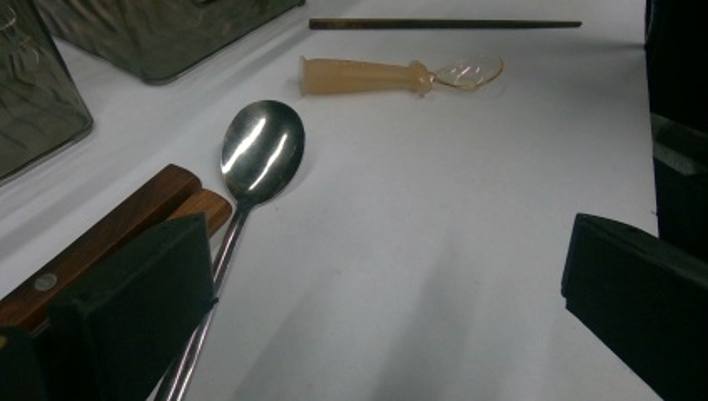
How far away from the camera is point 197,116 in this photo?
187 millimetres

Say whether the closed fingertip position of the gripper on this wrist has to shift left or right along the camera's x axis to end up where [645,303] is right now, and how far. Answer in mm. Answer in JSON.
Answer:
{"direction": "right", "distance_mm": 42}

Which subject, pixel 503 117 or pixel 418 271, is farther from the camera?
pixel 503 117

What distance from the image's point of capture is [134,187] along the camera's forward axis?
0.155 metres

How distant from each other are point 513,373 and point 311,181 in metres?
0.113

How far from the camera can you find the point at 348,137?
19.4 centimetres

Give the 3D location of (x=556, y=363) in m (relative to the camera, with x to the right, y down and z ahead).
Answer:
(0.075, 0.060, 0.133)

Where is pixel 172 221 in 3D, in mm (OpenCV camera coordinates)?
(-39, 4, 78)

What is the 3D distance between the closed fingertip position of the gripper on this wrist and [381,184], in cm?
6.5

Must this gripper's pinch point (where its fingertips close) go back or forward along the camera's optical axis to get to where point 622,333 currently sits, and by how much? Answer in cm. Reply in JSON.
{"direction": "back", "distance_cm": 4.5}

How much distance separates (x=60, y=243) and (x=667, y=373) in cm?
18.0

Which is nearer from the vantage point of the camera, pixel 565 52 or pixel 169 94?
pixel 169 94

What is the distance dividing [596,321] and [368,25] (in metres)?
0.253

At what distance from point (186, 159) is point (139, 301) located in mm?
122

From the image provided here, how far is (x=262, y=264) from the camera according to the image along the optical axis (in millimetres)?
141

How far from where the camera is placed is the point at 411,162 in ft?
0.618

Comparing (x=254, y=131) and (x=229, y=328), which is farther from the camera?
(x=254, y=131)

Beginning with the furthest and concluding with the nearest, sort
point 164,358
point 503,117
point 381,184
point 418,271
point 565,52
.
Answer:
point 565,52, point 503,117, point 381,184, point 418,271, point 164,358

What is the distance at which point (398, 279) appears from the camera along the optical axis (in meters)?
0.146

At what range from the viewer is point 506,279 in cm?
15.3

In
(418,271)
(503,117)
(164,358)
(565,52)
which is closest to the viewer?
(164,358)

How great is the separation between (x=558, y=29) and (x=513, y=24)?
0.153 ft

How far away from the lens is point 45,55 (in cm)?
14.0

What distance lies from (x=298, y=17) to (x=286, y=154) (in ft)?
0.505

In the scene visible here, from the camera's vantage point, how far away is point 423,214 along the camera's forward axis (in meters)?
0.169

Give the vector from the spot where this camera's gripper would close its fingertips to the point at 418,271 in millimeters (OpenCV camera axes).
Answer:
(17, 22, 36)

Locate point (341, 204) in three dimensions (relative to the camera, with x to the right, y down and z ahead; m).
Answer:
(-0.006, 0.002, 0.165)
